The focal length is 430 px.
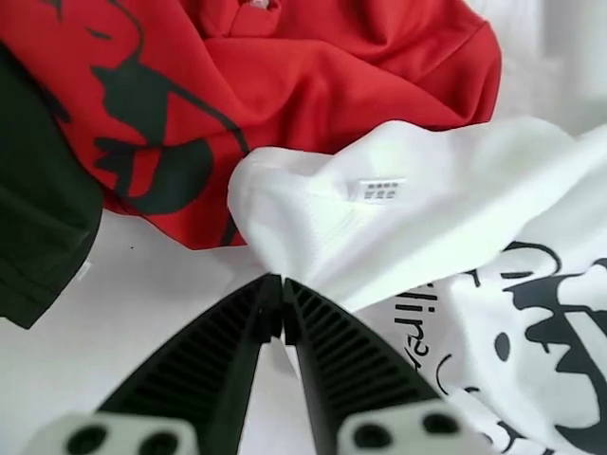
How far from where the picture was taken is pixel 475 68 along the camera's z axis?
0.166m

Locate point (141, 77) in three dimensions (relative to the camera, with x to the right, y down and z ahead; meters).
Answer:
(-0.053, -0.050, 0.142)

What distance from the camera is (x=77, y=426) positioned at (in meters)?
0.072

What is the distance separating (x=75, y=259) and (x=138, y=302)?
2.34 inches

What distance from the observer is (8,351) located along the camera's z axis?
0.241 metres

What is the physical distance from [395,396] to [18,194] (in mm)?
147

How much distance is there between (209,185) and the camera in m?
0.173

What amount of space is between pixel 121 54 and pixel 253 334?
0.329ft

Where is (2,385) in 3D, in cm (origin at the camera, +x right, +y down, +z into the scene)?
(-17.5, 9.1, 24.8)

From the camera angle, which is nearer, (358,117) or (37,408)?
(358,117)

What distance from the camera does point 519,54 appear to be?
0.184m

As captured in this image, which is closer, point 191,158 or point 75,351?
point 191,158

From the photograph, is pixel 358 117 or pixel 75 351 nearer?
pixel 358 117

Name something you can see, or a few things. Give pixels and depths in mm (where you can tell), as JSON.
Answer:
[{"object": "white shirt", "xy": [398, 218]}, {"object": "black shirt", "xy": [38, 209], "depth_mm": 157}, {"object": "red shirt", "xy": [285, 77], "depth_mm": 155}]

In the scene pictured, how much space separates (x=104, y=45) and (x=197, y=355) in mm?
105

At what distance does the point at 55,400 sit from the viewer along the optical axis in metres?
0.248

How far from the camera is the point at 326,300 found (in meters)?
0.118

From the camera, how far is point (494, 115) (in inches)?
7.54
